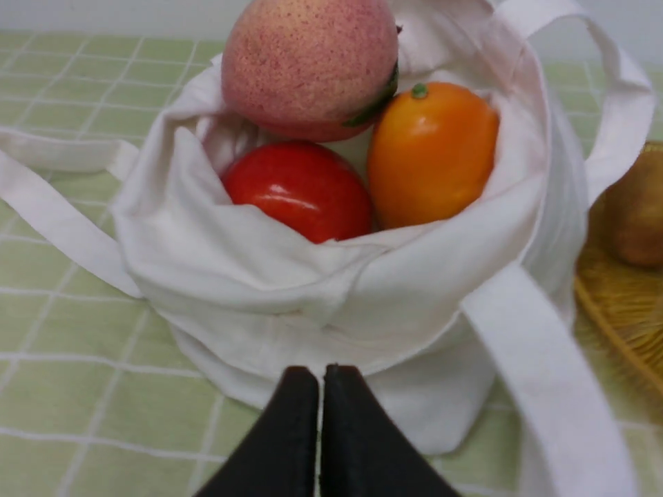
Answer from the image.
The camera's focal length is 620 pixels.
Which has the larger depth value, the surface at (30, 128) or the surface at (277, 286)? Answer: surface at (30, 128)
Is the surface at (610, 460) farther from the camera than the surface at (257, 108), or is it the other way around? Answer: surface at (257, 108)
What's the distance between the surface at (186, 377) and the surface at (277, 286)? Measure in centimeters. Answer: 9.2
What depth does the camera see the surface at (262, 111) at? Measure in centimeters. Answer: 27.3
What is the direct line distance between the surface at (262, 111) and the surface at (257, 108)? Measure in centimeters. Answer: 0.2
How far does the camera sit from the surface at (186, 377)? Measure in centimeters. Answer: 29.6
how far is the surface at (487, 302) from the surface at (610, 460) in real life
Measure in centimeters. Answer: 5.9
